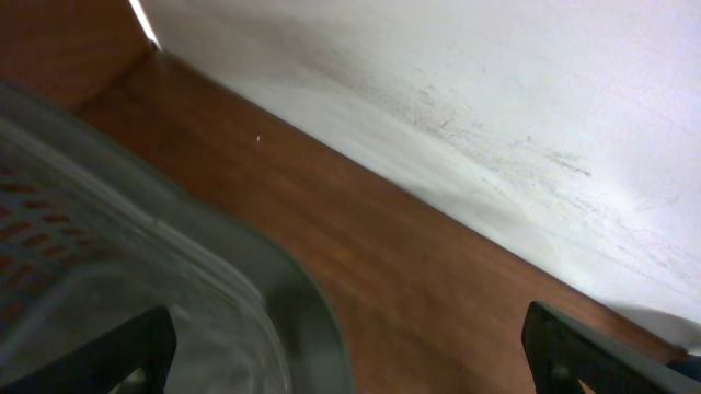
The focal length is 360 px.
TCP lateral offset to the basket at [230, 268]: left: 44 mm
distance from camera to the basket at [230, 268]: 131 mm
